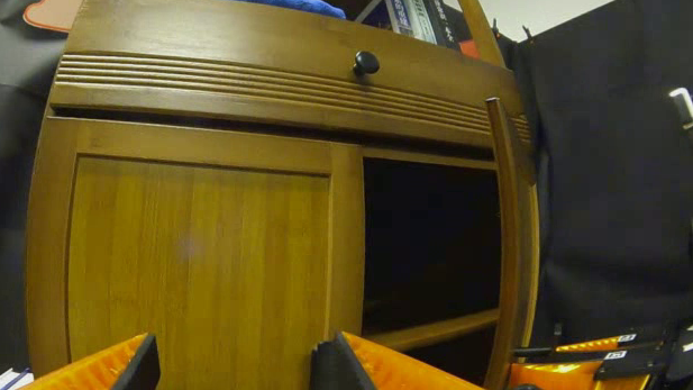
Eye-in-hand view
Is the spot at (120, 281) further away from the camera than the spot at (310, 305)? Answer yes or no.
no

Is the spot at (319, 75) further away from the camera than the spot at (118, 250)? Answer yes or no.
yes

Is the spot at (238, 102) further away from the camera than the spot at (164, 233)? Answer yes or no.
yes

